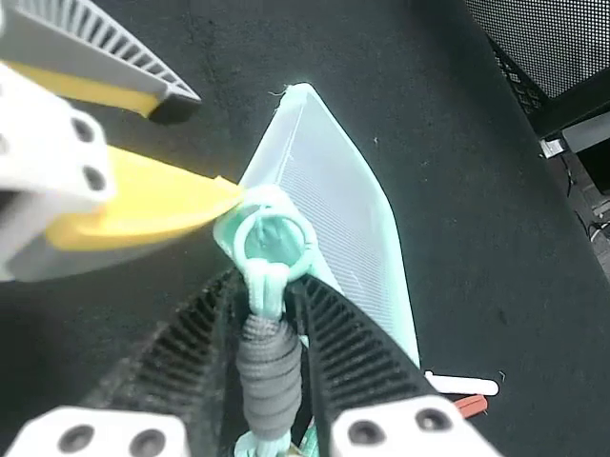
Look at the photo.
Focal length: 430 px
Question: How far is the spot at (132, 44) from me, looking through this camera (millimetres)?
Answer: ~141 mm.

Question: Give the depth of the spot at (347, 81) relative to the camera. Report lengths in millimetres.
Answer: ~393 mm.

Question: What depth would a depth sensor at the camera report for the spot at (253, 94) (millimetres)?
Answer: ~354 mm.

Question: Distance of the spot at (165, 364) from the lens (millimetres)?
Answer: ~90 mm.

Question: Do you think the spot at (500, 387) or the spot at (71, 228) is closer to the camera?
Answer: The spot at (71, 228).

